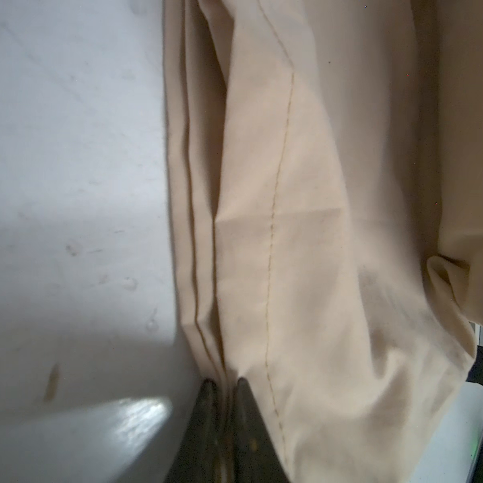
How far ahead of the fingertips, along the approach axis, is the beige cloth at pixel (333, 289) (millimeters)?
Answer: 22 mm
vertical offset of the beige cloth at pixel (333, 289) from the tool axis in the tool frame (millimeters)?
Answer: 24 mm up
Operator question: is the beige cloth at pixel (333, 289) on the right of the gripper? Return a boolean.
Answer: true
